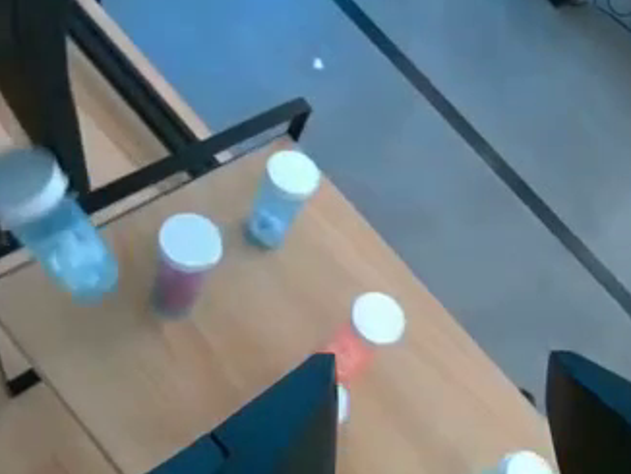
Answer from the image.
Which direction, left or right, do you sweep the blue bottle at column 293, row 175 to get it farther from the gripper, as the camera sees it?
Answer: Left.
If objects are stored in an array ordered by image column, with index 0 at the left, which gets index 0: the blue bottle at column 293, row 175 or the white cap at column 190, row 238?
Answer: The white cap.
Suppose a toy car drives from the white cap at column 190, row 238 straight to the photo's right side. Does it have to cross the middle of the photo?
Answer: Yes.
